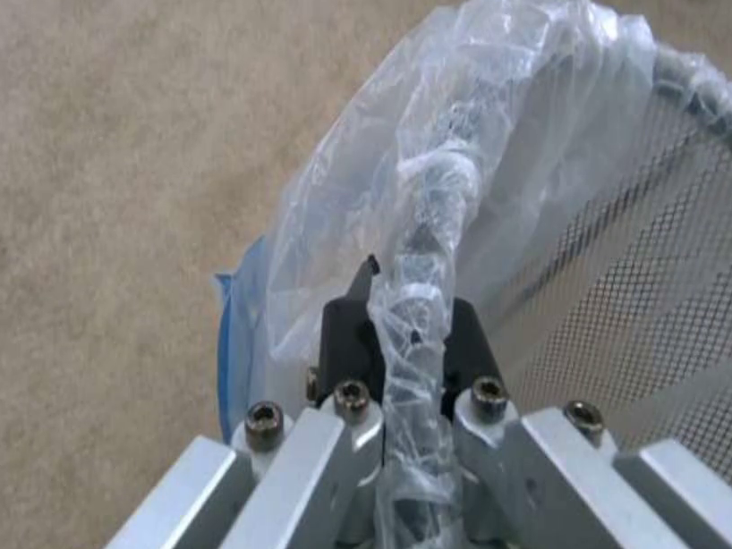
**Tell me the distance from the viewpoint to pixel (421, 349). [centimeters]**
That's 10.4 cm.

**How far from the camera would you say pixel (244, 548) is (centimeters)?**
Roughly 6.4 cm.

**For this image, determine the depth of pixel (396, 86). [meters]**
0.148 m or so.

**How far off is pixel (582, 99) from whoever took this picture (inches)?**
About 6.1 in.

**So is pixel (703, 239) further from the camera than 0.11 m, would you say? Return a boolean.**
true

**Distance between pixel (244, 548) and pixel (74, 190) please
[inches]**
They're about 21.1 in apart.

